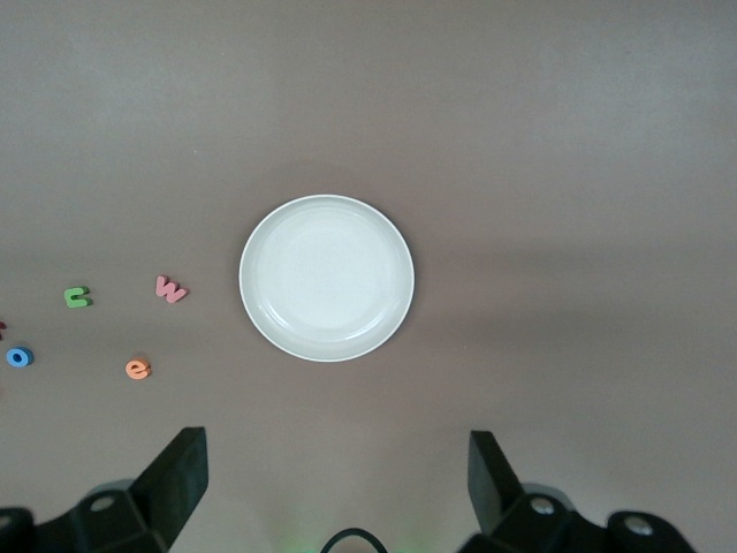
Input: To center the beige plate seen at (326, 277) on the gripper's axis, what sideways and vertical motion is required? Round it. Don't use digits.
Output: left by four centimetres, up by two centimetres
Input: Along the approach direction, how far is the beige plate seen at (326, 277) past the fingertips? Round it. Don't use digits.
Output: thirty-seven centimetres
